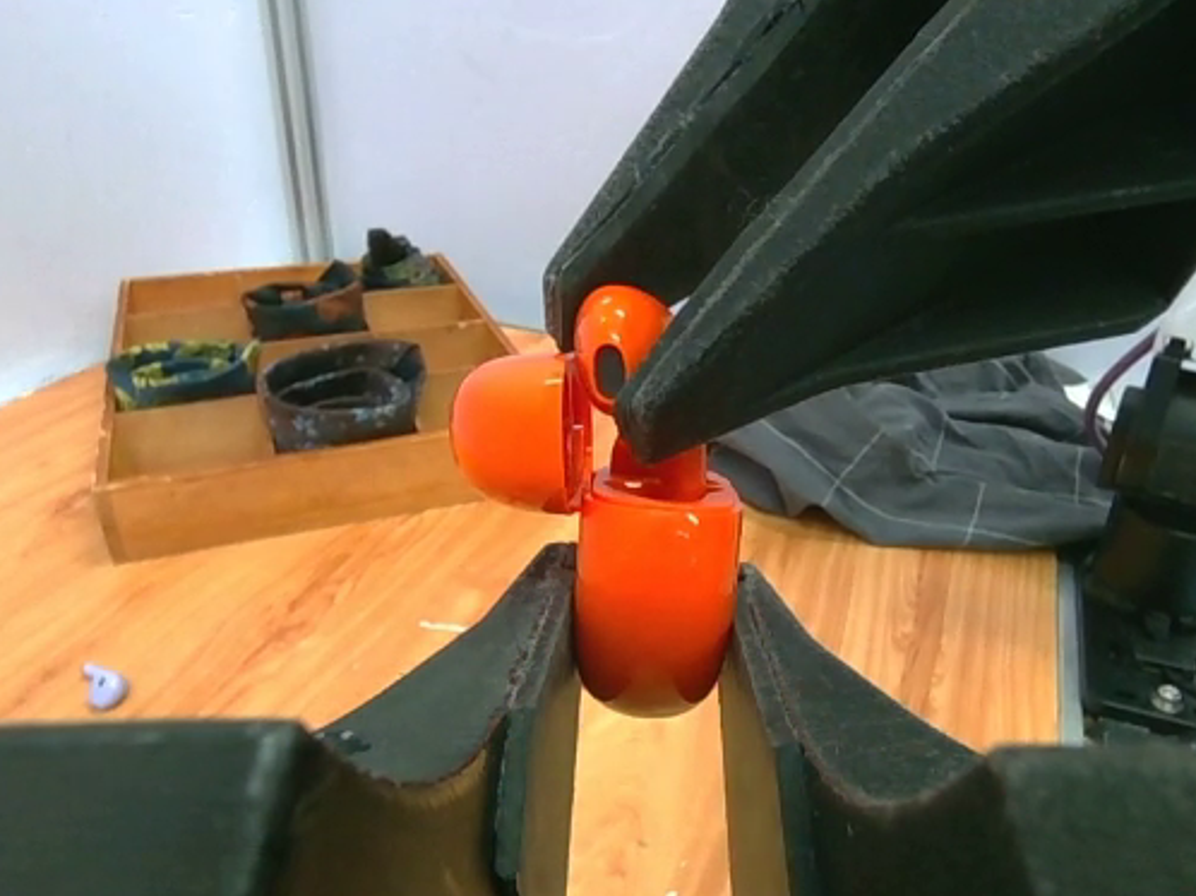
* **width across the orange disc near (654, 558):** 19 mm.
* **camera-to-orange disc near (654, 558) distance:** 108 mm.
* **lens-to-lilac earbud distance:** 413 mm.
